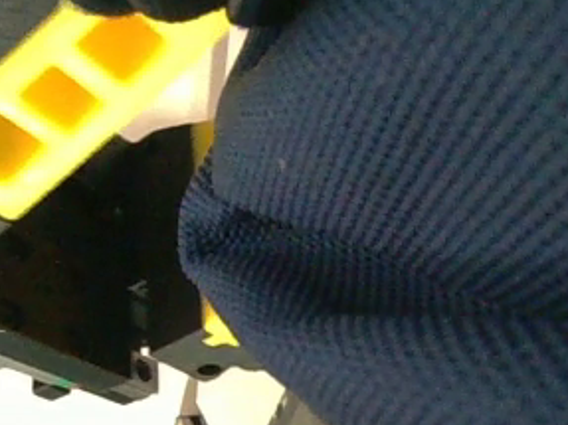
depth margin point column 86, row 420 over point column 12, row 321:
48.3 cm
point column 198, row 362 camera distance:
17.7 cm
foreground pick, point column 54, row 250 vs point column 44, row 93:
Point column 44, row 93
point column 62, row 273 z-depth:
16.8 cm
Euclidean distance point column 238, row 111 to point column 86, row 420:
59.7 cm
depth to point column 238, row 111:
8.3 cm
